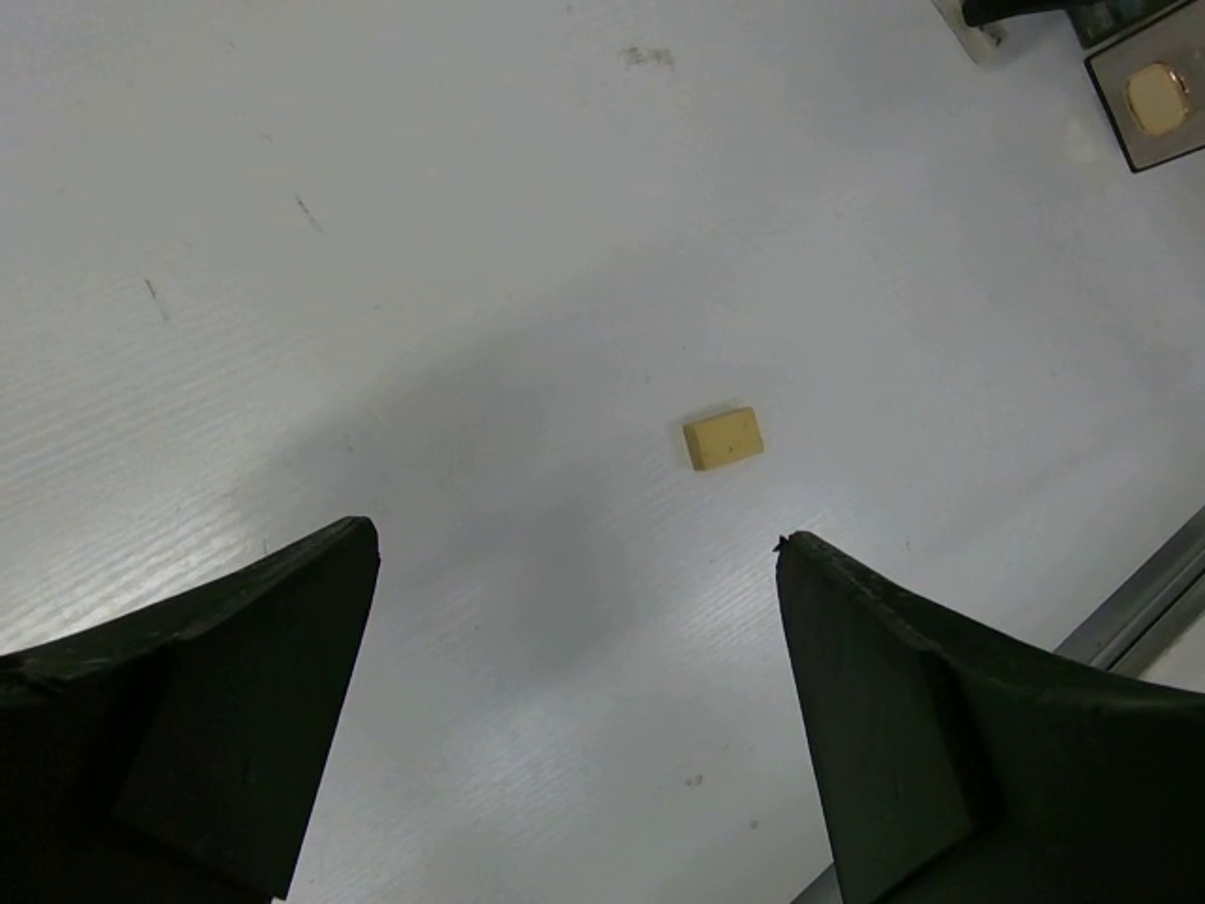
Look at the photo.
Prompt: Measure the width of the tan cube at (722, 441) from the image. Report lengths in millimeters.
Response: 21

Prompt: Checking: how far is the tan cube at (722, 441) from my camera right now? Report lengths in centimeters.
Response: 33.7

